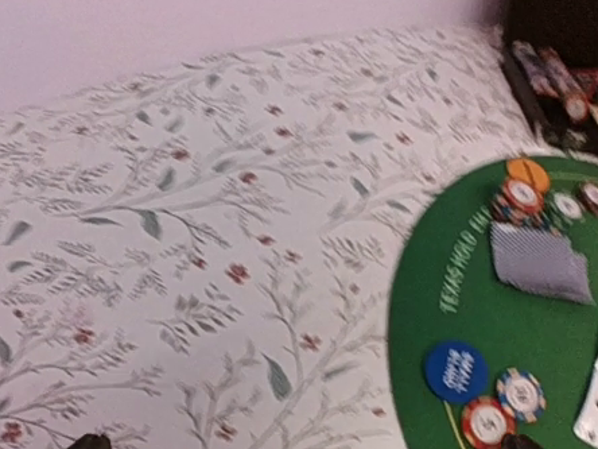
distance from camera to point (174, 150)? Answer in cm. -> Approximately 43.8 cm.
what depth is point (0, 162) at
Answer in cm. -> Close to 41.8 cm.
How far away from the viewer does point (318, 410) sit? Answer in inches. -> It's roughly 11.2 in from the lens.
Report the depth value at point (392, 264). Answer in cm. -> 36.4 cm.
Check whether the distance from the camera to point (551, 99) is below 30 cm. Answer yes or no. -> no
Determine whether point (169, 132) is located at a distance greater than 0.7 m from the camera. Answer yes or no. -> no
